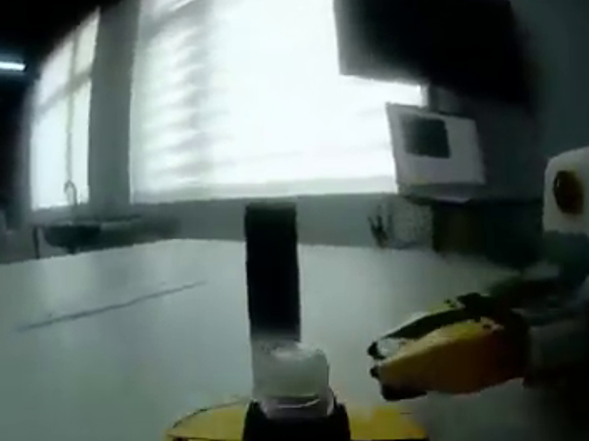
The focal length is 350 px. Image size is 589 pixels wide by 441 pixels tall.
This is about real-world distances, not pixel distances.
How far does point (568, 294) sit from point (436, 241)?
3.159 ft

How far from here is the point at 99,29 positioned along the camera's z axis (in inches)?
91.43

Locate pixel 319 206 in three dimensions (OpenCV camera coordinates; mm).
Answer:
(103, -59, 1453)

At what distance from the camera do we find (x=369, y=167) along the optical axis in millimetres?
1333

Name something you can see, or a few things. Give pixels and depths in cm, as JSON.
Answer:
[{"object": "cosmetic bottle", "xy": [296, 425], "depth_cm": 9.1}, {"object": "tall dark bottle", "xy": [271, 274], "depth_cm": 21.1}]

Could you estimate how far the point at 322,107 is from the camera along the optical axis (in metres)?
1.412

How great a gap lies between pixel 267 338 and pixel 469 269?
54.0cm

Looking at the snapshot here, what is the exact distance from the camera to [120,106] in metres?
2.174

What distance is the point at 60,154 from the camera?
274.8 centimetres

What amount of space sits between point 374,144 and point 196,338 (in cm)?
114.1

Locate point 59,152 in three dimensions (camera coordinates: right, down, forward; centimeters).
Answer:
(-219.8, -69.2, 277.1)

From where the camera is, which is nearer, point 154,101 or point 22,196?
point 154,101

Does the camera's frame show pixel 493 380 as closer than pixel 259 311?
Yes

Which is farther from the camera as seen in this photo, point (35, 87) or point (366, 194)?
point (35, 87)

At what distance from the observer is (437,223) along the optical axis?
41.16 inches

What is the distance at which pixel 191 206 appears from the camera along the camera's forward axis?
185.8 cm

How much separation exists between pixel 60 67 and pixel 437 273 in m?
3.738

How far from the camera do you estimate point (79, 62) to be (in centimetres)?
250.9
